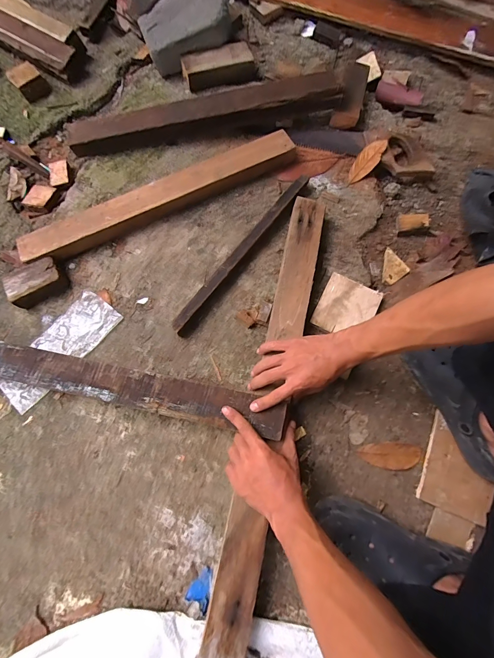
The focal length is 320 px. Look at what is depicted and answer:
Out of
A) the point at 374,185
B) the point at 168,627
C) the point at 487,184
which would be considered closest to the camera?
the point at 168,627

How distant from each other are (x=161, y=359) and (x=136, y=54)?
2.418ft

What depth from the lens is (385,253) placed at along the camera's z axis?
2.120ft

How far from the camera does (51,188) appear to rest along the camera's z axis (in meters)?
0.690

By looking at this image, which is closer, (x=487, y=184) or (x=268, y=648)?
(x=268, y=648)

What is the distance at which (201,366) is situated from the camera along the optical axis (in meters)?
0.584

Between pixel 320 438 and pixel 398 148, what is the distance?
0.621 m

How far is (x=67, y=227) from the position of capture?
60.7 centimetres

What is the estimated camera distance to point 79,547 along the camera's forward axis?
510 mm

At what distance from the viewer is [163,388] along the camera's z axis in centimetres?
51.0

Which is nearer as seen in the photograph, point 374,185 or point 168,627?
point 168,627

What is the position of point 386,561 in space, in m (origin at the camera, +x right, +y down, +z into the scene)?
(0.187, 0.313, 0.437)

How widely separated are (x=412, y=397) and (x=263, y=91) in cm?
64.4

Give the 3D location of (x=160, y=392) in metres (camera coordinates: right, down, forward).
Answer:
(-0.135, 0.099, 0.507)

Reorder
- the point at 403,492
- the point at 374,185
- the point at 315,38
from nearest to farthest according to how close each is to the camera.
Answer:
the point at 403,492
the point at 374,185
the point at 315,38

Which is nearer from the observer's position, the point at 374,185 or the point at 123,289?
the point at 123,289

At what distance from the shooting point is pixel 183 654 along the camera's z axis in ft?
1.473

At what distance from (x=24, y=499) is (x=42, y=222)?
0.534 meters

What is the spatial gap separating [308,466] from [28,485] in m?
0.465

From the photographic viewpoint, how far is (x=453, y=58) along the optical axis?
74.5cm

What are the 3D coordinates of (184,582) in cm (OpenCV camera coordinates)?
(-9.5, 38.8, 49.5)

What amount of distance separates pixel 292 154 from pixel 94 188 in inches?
16.56

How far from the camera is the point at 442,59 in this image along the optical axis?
748mm
